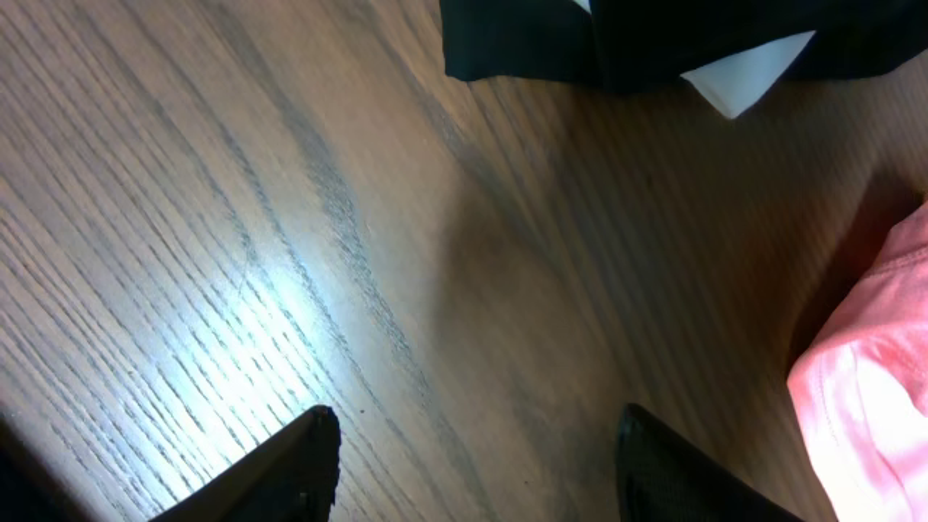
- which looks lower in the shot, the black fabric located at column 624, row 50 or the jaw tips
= the jaw tips
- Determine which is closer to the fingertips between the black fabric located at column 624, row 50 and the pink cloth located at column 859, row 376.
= black fabric
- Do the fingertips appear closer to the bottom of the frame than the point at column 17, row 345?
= yes
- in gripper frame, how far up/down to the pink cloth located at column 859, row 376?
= down 0.047 m
